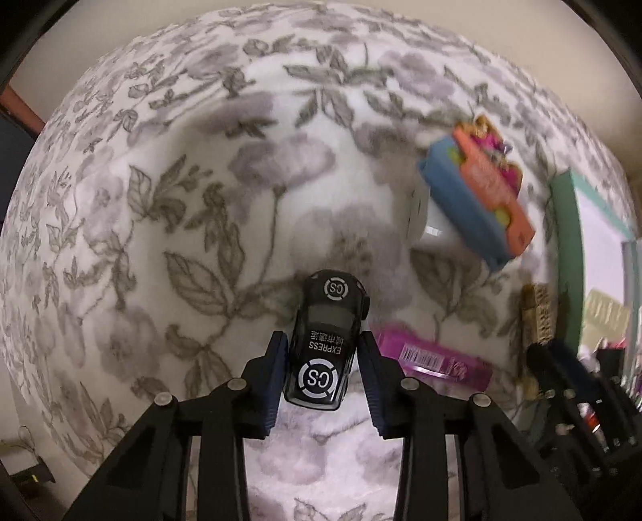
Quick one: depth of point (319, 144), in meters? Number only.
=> 0.145
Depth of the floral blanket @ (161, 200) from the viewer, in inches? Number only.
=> 5.5
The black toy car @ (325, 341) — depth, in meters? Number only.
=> 0.104
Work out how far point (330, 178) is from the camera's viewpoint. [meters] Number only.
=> 0.142
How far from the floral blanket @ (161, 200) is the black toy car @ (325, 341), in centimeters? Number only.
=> 14.4
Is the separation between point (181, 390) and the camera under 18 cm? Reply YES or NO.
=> YES
